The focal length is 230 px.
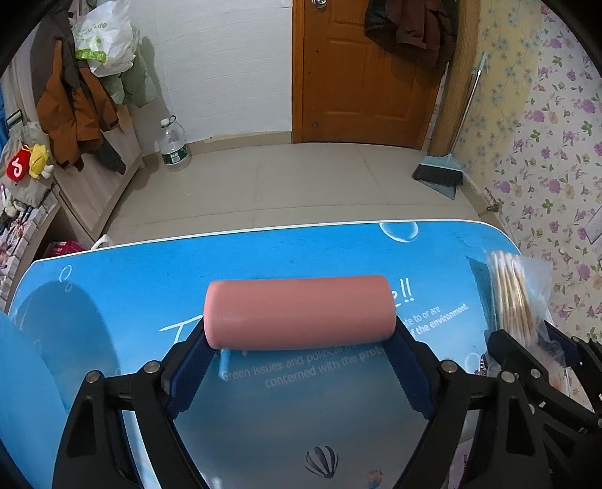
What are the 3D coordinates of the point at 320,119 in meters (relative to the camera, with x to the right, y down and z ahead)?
(0.117, -0.739, 1.235)

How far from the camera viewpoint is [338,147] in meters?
1.333

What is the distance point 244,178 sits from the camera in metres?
1.127

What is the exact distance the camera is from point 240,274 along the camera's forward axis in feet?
0.460

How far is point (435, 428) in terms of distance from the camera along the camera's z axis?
0.131 ft

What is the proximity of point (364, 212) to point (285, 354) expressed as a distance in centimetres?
93.9

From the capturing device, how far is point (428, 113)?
1.172m

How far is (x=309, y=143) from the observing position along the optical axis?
4.446ft

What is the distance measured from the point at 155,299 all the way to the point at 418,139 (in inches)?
67.05

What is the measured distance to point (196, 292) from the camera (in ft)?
0.430

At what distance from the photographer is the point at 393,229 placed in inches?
6.63

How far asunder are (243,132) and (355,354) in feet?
4.644

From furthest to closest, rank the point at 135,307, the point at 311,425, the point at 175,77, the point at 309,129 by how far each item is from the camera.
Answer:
1. the point at 309,129
2. the point at 175,77
3. the point at 135,307
4. the point at 311,425

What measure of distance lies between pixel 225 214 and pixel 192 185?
1.084 ft

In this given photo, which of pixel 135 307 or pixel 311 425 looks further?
pixel 135 307

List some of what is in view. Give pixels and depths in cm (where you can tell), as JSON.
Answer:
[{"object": "bag", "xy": [513, 294]}, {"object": "water bottle", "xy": [173, 145]}, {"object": "blue tabletop", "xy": [112, 287], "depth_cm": 12.9}, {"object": "broom", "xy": [439, 173], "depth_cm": 107.6}, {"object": "pink cylinder", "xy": [301, 311], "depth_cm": 9.2}]

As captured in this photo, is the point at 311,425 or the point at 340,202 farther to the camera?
the point at 340,202

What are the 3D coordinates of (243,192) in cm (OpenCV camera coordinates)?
(-27.0, -24.5, 105.8)
